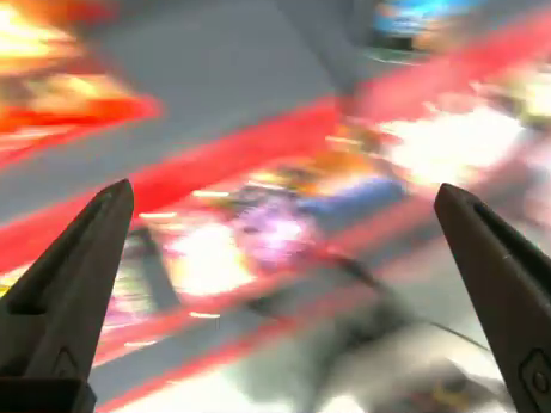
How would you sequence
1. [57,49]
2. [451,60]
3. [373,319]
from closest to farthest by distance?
1. [57,49]
2. [451,60]
3. [373,319]

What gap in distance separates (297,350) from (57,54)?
37.49 inches

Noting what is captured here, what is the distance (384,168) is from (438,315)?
0.582m

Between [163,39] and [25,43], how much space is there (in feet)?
0.374

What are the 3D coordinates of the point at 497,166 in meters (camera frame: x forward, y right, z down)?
(0.751, 0.417, -0.074)

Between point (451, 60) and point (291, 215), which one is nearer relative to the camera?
point (451, 60)

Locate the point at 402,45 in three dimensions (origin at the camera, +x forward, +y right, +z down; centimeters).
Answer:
(30.3, 9.6, -12.2)

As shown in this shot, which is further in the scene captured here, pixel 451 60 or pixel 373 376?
pixel 373 376

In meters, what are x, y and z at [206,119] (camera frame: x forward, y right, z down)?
(0.287, -0.051, -0.064)

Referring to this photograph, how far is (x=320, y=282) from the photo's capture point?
105.2cm

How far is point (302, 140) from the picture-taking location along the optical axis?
29.1 centimetres

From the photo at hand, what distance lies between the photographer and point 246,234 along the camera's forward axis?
0.659 meters

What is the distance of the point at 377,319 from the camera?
1055 millimetres

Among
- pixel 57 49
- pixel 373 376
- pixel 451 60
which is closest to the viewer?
pixel 57 49

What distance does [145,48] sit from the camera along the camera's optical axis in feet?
1.041

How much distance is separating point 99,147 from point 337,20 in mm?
218

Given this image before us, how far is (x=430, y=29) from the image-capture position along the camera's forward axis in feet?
0.953

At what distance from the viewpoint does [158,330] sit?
0.611m

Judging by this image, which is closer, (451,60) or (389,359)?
(451,60)

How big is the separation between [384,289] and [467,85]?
2.701ft

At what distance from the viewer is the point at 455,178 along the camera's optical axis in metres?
0.721

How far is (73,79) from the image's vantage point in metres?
0.251

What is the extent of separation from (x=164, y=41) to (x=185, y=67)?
0.035m
